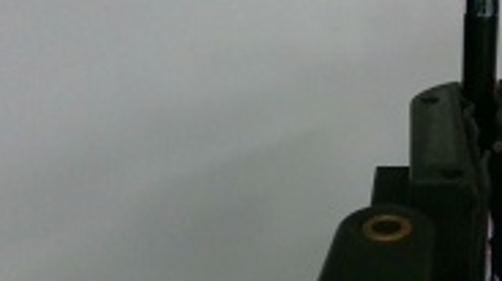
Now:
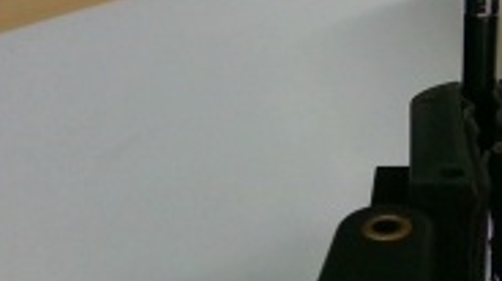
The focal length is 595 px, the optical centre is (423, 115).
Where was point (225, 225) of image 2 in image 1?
[177, 52]
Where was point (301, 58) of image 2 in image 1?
out of view
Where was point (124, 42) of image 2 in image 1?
out of view
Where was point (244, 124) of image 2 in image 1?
out of view
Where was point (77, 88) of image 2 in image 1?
out of view
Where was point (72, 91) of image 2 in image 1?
out of view
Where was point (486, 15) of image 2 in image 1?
on the gripper
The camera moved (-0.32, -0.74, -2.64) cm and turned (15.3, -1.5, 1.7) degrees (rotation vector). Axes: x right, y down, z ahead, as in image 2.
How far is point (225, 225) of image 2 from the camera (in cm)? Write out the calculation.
In image 1: (177, 52)
Lens distortion: small
With the camera's turn undone = (177, 52) rotated by (-15.3, 1.5, -1.7) degrees = (194, 219)
Disparity in x = 194 - 225 = -31 px
Pixels from centre = 194 - 423 = -229 px
Depth = (focal length × move right - pixels from centre × move ahead) / disparity = (595 × (-0.32) - (-229) × (-2.64)) / (-31) = (-190.4 - 604.56) / (-31) = -794.96 / (-31) = 25.6 cm
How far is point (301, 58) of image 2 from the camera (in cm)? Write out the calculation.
In image 1: out of view, so can't triangulate
Depth ≈ 30.3 cm
